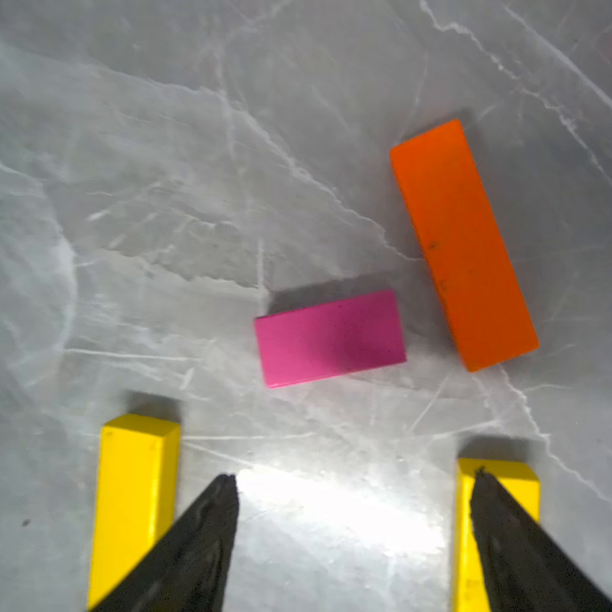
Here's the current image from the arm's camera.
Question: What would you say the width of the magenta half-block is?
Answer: 1.1 inches

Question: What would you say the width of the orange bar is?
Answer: 1.2 inches

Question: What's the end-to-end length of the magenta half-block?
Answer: 2.3 inches

